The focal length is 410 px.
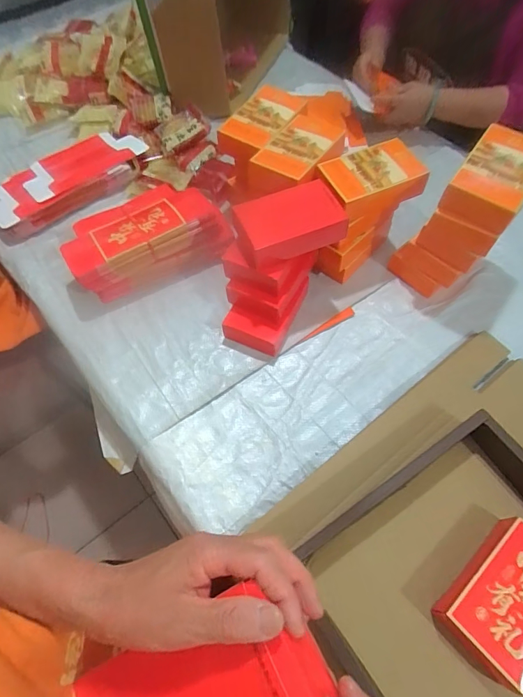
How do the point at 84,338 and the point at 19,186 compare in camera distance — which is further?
the point at 19,186

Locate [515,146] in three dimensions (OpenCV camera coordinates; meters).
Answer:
(0.389, -0.310, 0.624)

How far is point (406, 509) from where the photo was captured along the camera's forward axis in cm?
56.8

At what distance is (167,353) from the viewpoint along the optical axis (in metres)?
0.73

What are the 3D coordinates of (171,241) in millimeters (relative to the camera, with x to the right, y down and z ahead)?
(-164, -195, 743)

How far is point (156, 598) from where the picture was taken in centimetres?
22.1

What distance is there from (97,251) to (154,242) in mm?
110

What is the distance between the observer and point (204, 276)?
82.1 centimetres

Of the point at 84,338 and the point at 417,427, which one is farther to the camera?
the point at 84,338

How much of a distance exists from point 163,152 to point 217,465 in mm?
730

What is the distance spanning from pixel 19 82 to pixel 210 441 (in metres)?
1.15

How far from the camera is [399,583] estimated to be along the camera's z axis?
20.64 inches

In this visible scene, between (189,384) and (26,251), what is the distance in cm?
46.6

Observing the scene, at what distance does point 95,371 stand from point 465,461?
0.61 m

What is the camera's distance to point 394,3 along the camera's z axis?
43.33 inches

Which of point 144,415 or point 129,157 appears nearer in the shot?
point 144,415

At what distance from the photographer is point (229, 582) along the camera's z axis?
0.775ft

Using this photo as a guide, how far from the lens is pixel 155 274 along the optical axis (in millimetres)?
799

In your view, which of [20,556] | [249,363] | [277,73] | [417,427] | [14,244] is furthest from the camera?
[277,73]

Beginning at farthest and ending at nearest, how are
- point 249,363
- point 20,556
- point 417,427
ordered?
point 249,363, point 417,427, point 20,556

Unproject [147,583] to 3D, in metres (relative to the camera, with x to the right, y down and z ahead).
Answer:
(-0.064, 0.131, 0.228)

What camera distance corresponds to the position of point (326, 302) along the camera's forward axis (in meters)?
0.77

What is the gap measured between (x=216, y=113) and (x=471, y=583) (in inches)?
45.86
